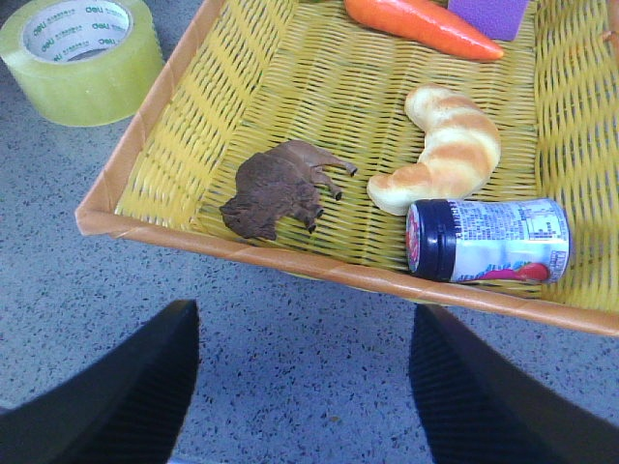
Camera-to-small can at pixel 489,240 range in centimetres? Digits only.
Answer: 25.5
Could you estimate how much farther the spot at 81,50 is from the camera than the croissant at pixel 440,150 in centimetres? Digits only.
Answer: 10.3
Which lies at a shorter distance from the camera: the spot at 83,98 or the spot at 444,189?
Answer: spot at 444,189
How far into the scene is the spot at 429,246, counting from the camera in centimetres? Digits only.
Answer: 25.9
I need the actual distance from the small can at pixel 489,240 to the spot at 83,324, not the on-screen one. (in centimetres) Digits only.
Answer: 23.4
Is the spot at 66,407 nearer to the point the photo was taken from than the spot at 344,219? (Y/N)
Answer: Y
